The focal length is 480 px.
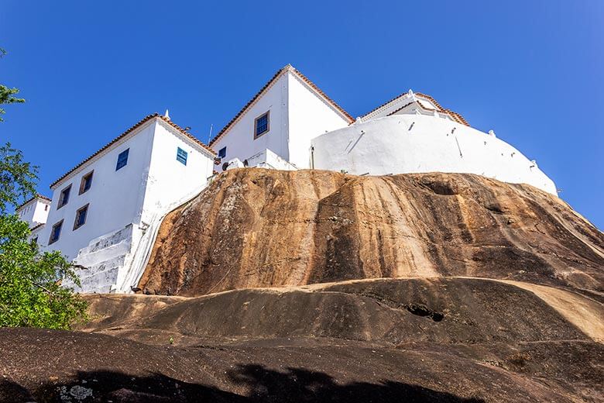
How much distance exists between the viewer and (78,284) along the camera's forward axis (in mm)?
13844

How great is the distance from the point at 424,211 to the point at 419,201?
857 millimetres

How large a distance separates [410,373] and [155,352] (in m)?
4.70

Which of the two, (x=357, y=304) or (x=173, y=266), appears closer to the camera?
(x=357, y=304)

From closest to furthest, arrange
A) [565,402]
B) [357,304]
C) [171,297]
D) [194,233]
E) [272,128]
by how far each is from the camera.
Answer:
[565,402], [357,304], [171,297], [194,233], [272,128]

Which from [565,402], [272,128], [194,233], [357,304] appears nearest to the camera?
[565,402]

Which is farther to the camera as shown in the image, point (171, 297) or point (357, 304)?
point (171, 297)

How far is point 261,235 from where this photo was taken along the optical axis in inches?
815

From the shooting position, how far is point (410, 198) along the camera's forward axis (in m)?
23.0

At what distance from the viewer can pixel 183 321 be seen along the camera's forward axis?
14.3 metres

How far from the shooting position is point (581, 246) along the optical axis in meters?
19.5

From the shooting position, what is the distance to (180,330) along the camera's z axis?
13781 millimetres

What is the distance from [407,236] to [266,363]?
13107 millimetres

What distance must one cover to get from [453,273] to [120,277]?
1410cm

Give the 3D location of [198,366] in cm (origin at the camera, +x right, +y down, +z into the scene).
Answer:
(-153, 245, 712)

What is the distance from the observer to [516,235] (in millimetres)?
19859

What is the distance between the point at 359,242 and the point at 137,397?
14.8 meters

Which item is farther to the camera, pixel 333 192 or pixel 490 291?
pixel 333 192

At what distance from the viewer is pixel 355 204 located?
2141 centimetres

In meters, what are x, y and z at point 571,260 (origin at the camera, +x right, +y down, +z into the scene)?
(10.00, 2.20, 17.81)

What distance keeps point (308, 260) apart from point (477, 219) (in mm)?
7940

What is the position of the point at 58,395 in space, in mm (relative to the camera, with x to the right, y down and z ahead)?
(-2567, 2045, 5066)

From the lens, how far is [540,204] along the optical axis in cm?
2336
